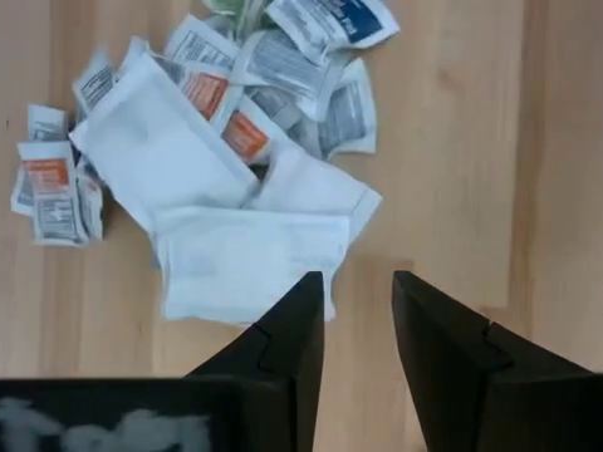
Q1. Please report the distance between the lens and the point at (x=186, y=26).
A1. 19.1 cm.

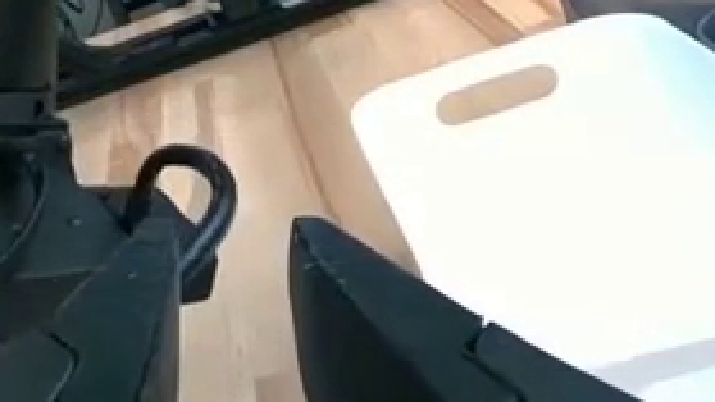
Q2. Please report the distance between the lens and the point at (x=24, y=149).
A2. 25.1 cm.

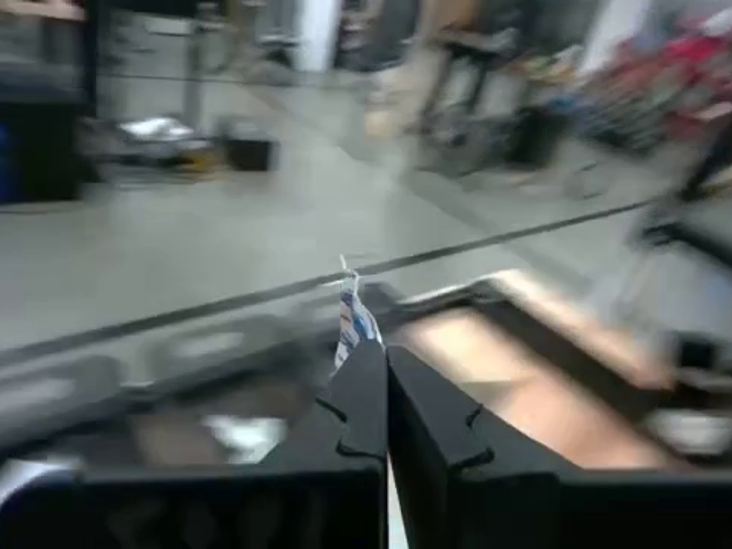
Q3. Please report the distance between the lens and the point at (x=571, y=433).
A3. 55.9 cm.

